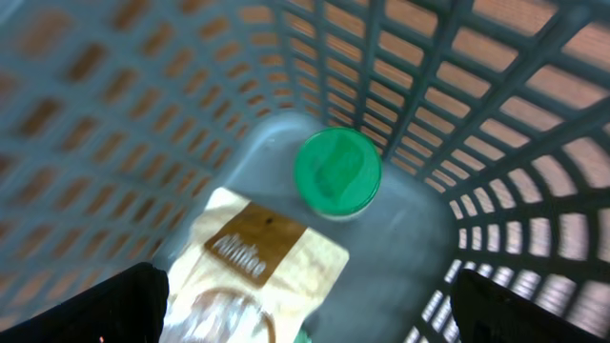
closer_to_gripper the green lid vs the grey plastic basket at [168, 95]: The green lid.
